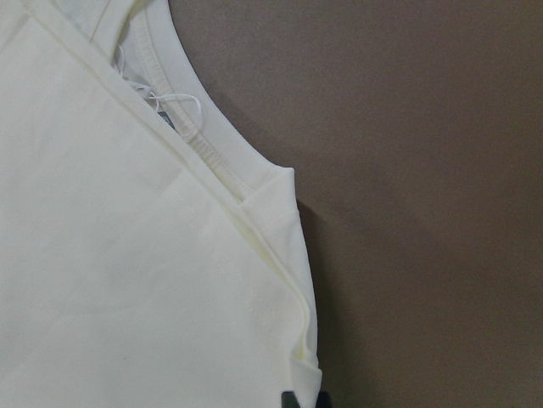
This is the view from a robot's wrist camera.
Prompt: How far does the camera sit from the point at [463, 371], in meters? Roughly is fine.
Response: 0.19

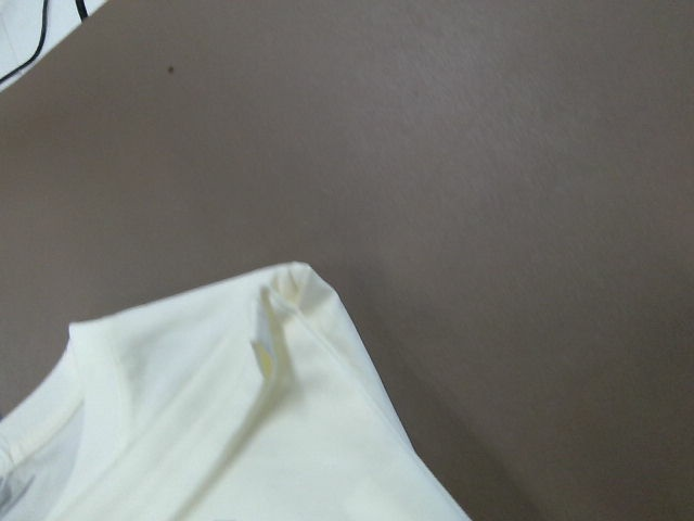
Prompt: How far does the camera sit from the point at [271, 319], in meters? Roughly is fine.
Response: 0.23

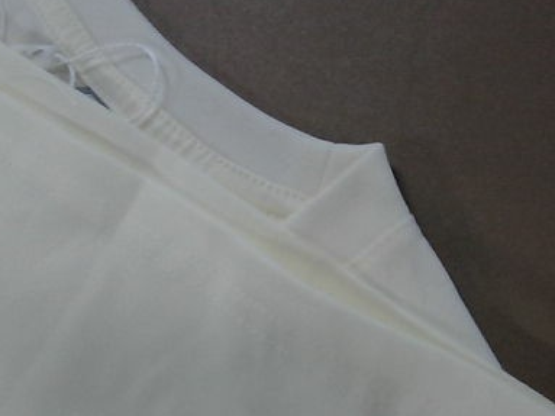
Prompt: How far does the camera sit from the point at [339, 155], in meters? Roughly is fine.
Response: 0.19

